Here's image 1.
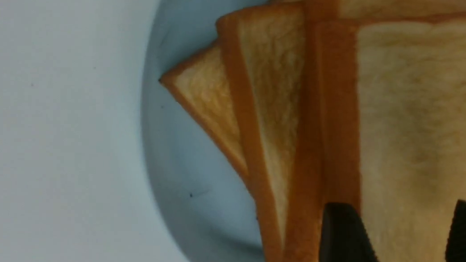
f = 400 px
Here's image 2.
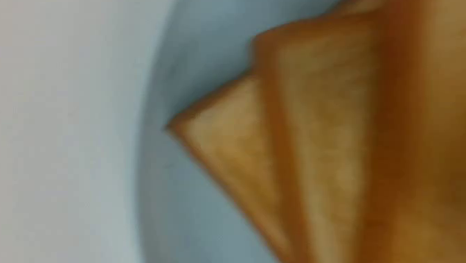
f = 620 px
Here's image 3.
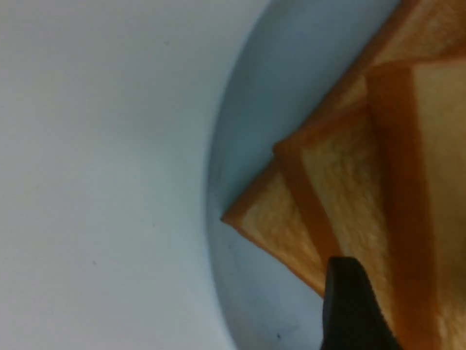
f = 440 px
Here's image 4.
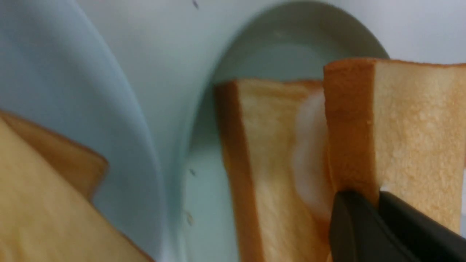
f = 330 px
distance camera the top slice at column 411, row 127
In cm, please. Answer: 11.2 cm
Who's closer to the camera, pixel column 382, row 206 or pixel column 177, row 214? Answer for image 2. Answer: pixel column 382, row 206
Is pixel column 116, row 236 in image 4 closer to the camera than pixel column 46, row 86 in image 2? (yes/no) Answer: yes
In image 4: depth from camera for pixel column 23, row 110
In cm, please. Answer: 9.8 cm
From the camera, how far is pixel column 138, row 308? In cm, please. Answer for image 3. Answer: 14.2 cm
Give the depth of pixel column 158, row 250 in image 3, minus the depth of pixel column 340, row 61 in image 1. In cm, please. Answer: 2.7 cm
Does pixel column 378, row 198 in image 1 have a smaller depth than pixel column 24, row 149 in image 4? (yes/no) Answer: no
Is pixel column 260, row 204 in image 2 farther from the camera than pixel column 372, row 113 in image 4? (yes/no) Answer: yes
